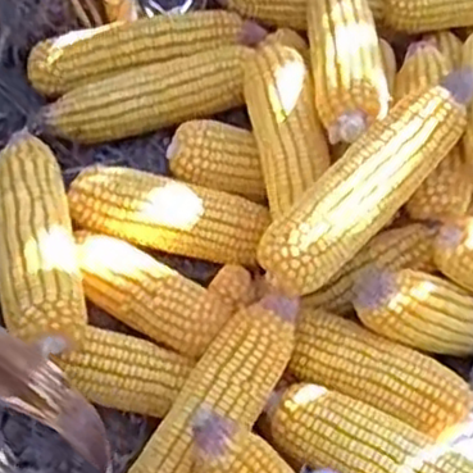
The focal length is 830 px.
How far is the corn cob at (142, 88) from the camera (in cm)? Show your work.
Edge pixels: (41, 128), (243, 73)
Real size ≈ 17.9 cm
Apparent size = √((243 - 41)² + (128 - 73)²) = 209 px
Distance = focal length · real size / apparent size = 830 · 17.9 / 209 = 71.1 cm
